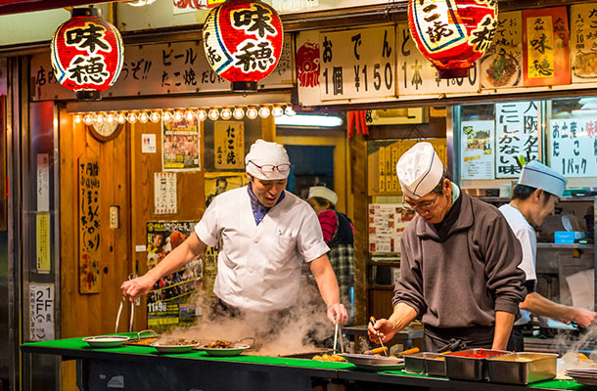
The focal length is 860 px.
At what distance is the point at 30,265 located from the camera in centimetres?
915

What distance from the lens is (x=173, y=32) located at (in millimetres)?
8000

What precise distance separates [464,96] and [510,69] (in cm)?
43

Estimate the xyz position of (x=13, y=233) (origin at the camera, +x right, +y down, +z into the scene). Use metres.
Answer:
(-3.06, 0.40, 9.18)

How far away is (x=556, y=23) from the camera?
6.79 m

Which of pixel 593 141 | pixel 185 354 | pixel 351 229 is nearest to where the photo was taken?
pixel 185 354

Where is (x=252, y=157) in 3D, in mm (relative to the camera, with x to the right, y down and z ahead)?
(-376, -305, 6938)

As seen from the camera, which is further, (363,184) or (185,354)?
(363,184)

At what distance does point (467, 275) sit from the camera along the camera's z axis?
17.7 ft

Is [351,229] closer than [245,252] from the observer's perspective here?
No

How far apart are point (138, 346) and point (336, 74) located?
9.64ft

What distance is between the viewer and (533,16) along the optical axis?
6855mm

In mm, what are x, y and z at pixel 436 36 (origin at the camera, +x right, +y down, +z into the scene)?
(909, -1044, 5625)

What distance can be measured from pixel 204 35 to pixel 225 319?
237 centimetres

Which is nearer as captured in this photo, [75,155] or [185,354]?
[185,354]

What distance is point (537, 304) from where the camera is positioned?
21.9 ft

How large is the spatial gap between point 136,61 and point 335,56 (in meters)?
2.12

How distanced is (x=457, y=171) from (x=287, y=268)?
8.24ft

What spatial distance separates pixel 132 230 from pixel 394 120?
3.43 metres

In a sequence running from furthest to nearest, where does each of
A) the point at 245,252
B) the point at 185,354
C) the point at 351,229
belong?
1. the point at 351,229
2. the point at 245,252
3. the point at 185,354

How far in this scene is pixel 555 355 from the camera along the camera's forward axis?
4.75 m

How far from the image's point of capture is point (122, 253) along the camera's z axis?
9594 millimetres

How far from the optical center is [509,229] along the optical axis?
5.35m
